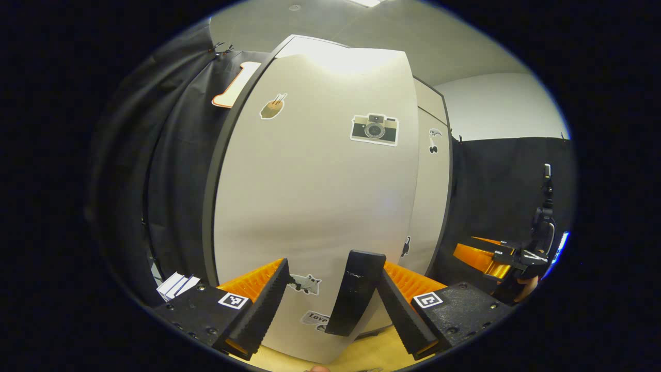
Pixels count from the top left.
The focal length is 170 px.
By my estimate, the spot at pixel (395, 299) is seventy-eight millimetres from the camera.
The spot at pixel (313, 112) sits one hundred seventy-four millimetres from the camera.
Of the spot at pixel (308, 267) and the spot at pixel (436, 290), the one with the larger depth is the spot at pixel (308, 267).
